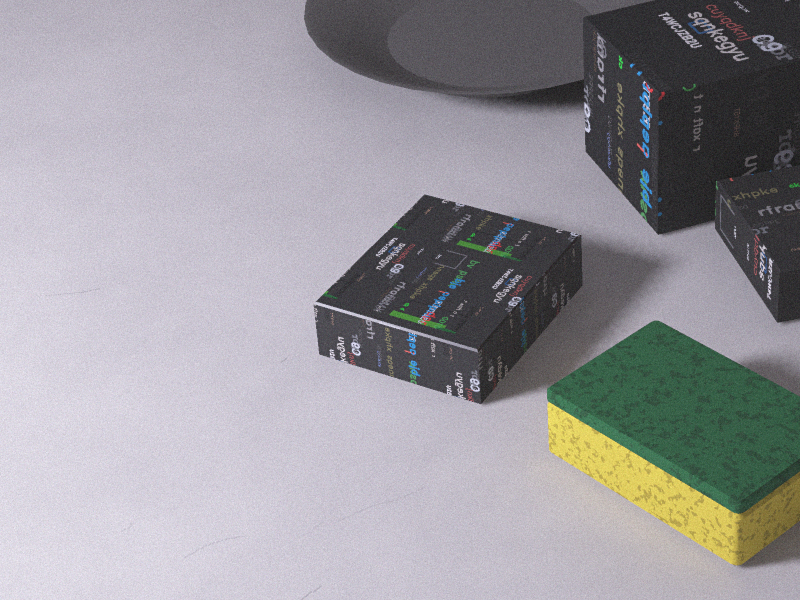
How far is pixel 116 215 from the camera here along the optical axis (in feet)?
3.126

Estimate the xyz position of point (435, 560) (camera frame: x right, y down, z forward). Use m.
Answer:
(0.013, 0.095, 0.748)

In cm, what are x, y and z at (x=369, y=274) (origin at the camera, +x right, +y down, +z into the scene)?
(-1.3, -1.1, 85.1)

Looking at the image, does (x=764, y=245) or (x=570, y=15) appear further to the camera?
(x=570, y=15)

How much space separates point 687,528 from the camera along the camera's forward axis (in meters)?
0.744

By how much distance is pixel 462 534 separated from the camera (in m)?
0.758

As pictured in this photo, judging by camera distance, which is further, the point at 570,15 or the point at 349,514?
the point at 570,15

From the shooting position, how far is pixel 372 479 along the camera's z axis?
2.583ft

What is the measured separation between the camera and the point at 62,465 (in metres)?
0.807

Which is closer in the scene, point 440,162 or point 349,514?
point 349,514

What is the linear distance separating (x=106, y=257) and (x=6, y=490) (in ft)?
0.523

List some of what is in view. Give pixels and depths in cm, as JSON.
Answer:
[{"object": "sponge", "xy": [684, 438], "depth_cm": 74.5}]

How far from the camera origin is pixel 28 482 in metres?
0.800

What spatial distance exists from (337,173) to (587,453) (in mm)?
251

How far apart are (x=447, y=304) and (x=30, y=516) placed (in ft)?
0.607

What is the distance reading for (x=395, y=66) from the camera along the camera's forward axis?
3.399 ft

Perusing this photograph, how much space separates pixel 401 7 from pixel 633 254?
0.254 meters

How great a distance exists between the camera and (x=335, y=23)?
105.5 cm
